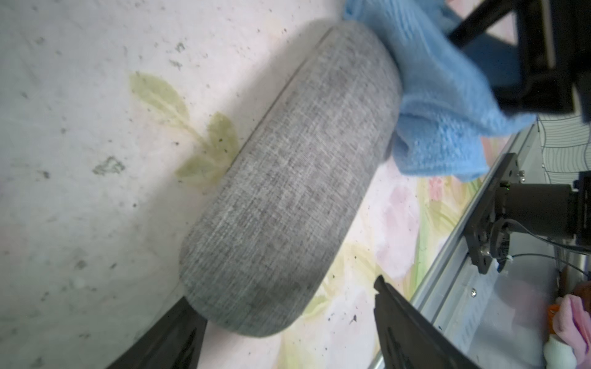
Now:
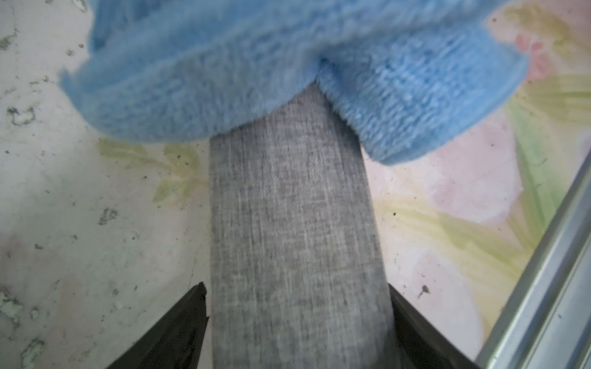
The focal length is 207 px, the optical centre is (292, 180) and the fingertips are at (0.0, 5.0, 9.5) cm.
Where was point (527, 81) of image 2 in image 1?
[431, 199]
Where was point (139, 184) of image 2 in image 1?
[167, 147]
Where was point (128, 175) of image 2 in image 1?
[157, 131]
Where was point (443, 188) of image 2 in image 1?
[382, 248]
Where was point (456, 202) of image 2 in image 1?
[386, 260]
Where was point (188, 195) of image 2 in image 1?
[215, 182]
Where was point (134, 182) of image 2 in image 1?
[162, 142]
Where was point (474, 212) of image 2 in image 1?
[391, 270]
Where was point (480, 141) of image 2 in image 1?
[405, 225]
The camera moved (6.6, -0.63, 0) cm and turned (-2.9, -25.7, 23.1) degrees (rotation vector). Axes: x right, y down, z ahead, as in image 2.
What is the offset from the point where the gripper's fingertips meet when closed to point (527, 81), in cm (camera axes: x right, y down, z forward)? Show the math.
Same point in image 1: (431, 199)
Lens distortion: small
With the camera's turn undone = (431, 199) rotated by (2.9, 25.7, -23.1) degrees = (633, 79)
Parallax in x = 633 − 527 = 106 px
Pixels from centre = 633 − 292 = 341 px
Depth = (focal length × move right − pixels from centre × move ahead) / parallax = (207 × 6.6 − 341 × 0) / 106 = (1366.2 − 0) / 106 = 1366.2 / 106 = 12.9 cm
Right of the camera ≈ 14.7 cm
Down from the camera ≈ -5.8 cm
Offset = (right, down, depth) − fingertips = (14.7, -5.8, 12.9) − (0.0, 5.0, 9.5) = (14.7, -10.8, 3.4) cm
Is that point where the fingertips would close? no
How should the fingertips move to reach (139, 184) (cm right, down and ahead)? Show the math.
Same point in image 1: (167, 147)
Lens distortion: small
With the camera's turn undone = (167, 147) rotated by (2.9, 25.7, -23.1) degrees = (266, 169)
Parallax in x = 266 − 139 = 127 px
Pixels from centre = 266 − 292 = -26 px
Depth = (focal length × move right − pixels from centre × move ahead) / parallax = (207 × 6.6 − (-26) × 0) / 127 = (1366.2 − 0) / 127 = 1366.2 / 127 = 10.8 cm
Right of the camera = (x − centre x) × depth / focal length = (139 − 292) × 10.8 / 207 = -8.0 cm
Down from the camera = (y − centre y) × depth / focal length = (184 − 180) × 10.8 / 207 = 0.2 cm
Offset = (right, down, depth) − fingertips = (-8.0, 0.2, 10.8) − (0.0, 5.0, 9.5) = (-8.0, -4.8, 1.3) cm
Is that point where the fingertips would close? no
